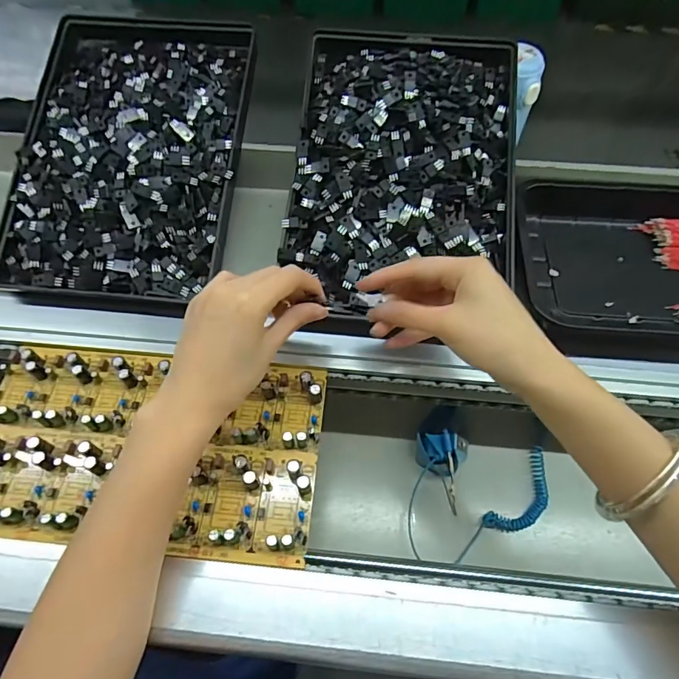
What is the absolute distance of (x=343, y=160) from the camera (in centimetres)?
38.2

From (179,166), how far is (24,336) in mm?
206

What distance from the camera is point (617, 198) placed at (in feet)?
1.571

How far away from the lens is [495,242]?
1.275ft

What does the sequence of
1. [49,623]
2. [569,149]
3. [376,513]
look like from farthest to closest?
1. [569,149]
2. [376,513]
3. [49,623]

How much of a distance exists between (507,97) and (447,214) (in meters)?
0.138

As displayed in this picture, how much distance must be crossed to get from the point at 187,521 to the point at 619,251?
0.440 metres

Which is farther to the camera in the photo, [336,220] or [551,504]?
[551,504]

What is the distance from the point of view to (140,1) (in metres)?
2.190

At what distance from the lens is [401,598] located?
0.288m

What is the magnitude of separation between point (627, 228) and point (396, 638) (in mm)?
418

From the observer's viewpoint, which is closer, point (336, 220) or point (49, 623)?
point (49, 623)

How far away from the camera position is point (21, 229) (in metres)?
0.396

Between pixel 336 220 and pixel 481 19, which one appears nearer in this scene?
pixel 336 220

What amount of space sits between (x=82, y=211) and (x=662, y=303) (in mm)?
507

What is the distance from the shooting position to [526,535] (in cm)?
41.3

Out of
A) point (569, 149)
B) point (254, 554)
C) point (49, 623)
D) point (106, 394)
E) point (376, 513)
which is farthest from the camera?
point (569, 149)

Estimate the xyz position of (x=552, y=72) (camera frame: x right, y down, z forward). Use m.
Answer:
(1.118, -1.401, 2.384)

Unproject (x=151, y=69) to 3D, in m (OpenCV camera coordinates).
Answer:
(-0.181, -0.259, 0.438)

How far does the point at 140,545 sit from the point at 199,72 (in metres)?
0.417

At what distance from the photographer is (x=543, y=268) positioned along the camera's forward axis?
42.1 cm

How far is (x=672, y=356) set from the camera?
389 millimetres

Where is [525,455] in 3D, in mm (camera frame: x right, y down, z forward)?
(183, 115, 448)
